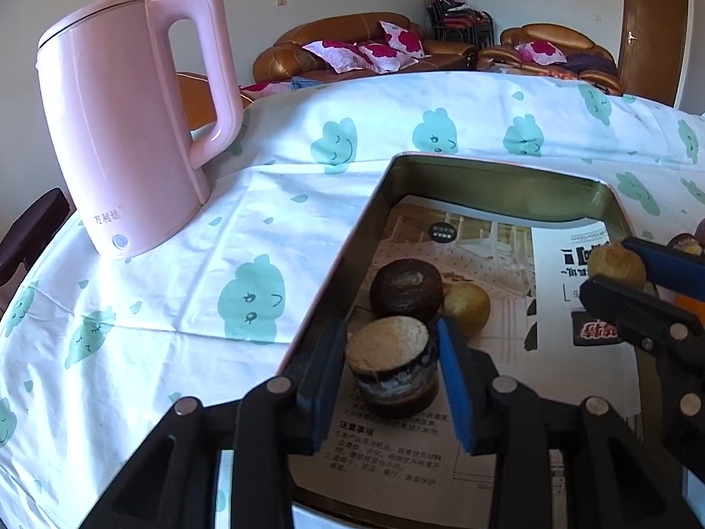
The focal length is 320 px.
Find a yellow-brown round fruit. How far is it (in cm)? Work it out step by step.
Location: (467, 308)
Edge pixels: (445, 285), (485, 324)
Span in pixels = sqrt((485 - 445)^2 + (324 - 285)^2) = 56 px
True span: about 2.6 cm
Distance from the camera = focal length * true span / span in pixels = 320 * 2.6 / 56 = 14.9 cm
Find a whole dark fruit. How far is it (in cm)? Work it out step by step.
Location: (404, 289)
Edge pixels: (371, 285), (443, 293)
Span in pixels = sqrt((443 - 371)^2 + (293 - 285)^2) = 72 px
True span: about 3.5 cm
Distance from the camera = focal length * true span / span in pixels = 320 * 3.5 / 72 = 15.6 cm
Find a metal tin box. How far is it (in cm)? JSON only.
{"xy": [347, 247], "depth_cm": 13.8}
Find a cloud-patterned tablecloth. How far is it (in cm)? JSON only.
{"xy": [191, 284], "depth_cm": 18.3}
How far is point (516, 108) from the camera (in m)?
0.286
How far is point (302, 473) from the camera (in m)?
0.101
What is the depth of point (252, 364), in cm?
14.3
